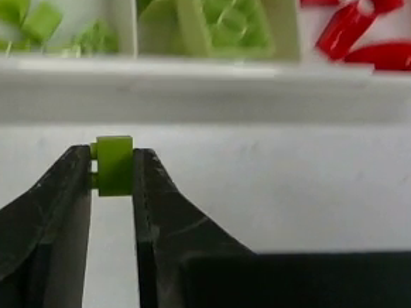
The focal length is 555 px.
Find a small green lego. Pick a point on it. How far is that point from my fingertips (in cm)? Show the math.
Where the fingertips would meet: at (120, 160), depth ≈ 14.9 cm
Small green lego: at (113, 160), depth ≈ 14.6 cm
Forward = object depth - fingertip depth = 14.6 - 14.9 = -0.3 cm
Right of the fingertips ≈ -0.2 cm
Down from the fingertips ≈ 0.0 cm
Total distance = √(forward² + right² + down²) = √((-0.3)² + (-0.2)² + 0.0²) = 0.4 cm
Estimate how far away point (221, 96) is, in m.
0.301
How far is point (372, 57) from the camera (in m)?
0.314
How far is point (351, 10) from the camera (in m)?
0.317
